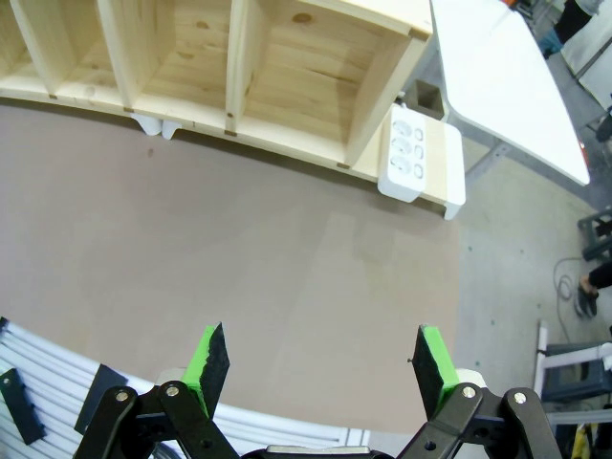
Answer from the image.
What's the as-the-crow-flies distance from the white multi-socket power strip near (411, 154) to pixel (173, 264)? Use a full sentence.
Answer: Measured in 3D, the distance from the white multi-socket power strip near (411, 154) to pixel (173, 264) is 16.7 in.
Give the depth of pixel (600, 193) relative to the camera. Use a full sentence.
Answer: The z-distance from the camera to pixel (600, 193) is 93.8 in.
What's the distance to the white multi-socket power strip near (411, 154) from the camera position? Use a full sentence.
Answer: The depth at the white multi-socket power strip near (411, 154) is 22.0 in.
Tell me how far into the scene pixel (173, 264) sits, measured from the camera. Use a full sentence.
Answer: As far as I can tell, pixel (173, 264) is 19.7 in from the camera.
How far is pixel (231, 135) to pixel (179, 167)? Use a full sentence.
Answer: The vector from pixel (231, 135) to pixel (179, 167) has a length of 4.3 in.
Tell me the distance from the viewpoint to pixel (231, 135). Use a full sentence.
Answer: The estimated depth of pixel (231, 135) from the camera is 21.0 in.
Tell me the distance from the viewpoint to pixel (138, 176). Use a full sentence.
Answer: From where the picture was taken, pixel (138, 176) is about 21.2 in away.
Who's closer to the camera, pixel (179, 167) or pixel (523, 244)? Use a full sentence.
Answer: Comparing how far pixel (179, 167) and pixel (523, 244) are from the camera, the nearer is pixel (179, 167).
